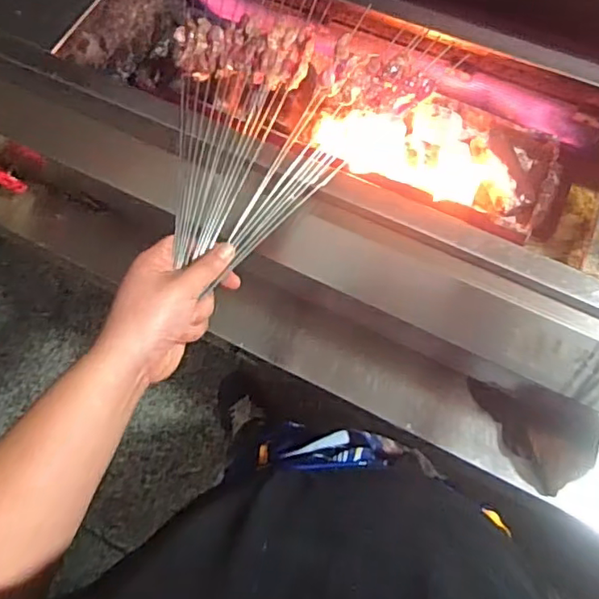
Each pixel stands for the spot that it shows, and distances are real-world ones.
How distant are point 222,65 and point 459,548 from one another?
1.552 feet

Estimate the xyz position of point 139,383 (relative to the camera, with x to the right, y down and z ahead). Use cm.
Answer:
(-12.0, 5.7, 47.1)

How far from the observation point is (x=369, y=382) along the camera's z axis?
0.689 m

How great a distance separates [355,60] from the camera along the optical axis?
20.66 inches

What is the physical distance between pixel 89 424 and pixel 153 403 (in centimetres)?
110.2

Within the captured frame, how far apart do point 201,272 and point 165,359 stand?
0.073 m

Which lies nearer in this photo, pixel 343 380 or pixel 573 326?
pixel 573 326

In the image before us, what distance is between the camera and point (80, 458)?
1.466ft

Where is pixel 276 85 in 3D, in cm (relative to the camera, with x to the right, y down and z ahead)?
(-2.4, -22.2, 54.3)

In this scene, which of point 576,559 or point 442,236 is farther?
point 576,559

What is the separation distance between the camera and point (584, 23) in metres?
0.553

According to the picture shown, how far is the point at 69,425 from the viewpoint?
0.442m

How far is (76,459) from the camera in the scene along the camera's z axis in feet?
1.458

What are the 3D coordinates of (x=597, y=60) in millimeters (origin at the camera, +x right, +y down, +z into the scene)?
(350, -278, 572)

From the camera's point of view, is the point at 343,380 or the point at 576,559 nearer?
the point at 343,380

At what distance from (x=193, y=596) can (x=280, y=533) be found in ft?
0.257

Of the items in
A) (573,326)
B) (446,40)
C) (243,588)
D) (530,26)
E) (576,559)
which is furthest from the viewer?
(576,559)

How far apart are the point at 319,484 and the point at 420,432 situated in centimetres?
25.1

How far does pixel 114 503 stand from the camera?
147.8 cm

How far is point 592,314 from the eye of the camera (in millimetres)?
457

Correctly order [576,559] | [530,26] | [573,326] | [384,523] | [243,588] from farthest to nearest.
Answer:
[576,559], [530,26], [573,326], [384,523], [243,588]

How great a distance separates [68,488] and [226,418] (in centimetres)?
103.7

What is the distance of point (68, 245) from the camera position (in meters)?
0.855
